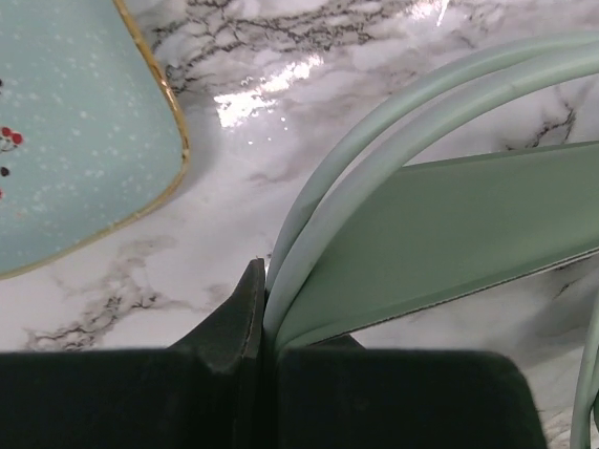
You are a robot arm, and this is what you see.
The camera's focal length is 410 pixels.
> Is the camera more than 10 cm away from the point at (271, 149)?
Yes
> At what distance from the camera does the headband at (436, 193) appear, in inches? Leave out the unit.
3.6
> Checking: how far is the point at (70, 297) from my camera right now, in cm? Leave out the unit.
21.2
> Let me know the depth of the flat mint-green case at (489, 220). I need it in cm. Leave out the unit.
8.3
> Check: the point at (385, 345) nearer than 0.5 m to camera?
Yes
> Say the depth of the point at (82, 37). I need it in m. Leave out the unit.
0.165
